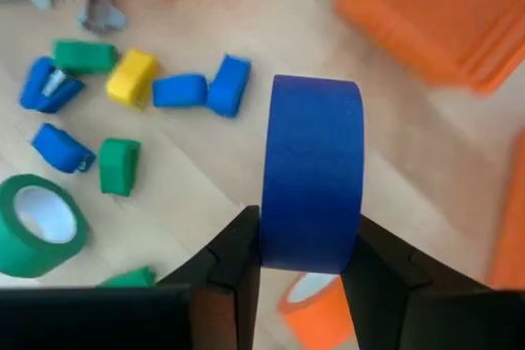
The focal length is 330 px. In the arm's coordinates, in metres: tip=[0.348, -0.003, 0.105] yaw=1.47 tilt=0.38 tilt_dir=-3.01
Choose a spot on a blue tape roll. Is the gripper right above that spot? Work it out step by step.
Blue tape roll: pixel (314, 172)
Going straight down, the gripper lands at: (303, 222)
Gap right in the picture: about 0.002 m
Gap up in the picture: about 0.017 m
Picture right, in the arm's axes = (cos(yaw), sin(yaw)) = (cos(1.47), sin(1.47)) = (0.101, 0.995)
Picture up, in the arm's axes = (-sin(yaw), cos(yaw)) = (-0.995, 0.101)
Move = gap right * picture right + gap up * picture up = 0.002 * (0.101, 0.995) + 0.017 * (-0.995, 0.101) = (-0.017, 0.004) m
New position = tip + move = (0.348, -0.003) + (-0.017, 0.004) = (0.331, 0.001) m
Distance to move = sqrt((-0.017)^2 + 0.004^2) = 0.017 m
Lined up (within 0.02 m)? 0.017 < 0.02, so yes
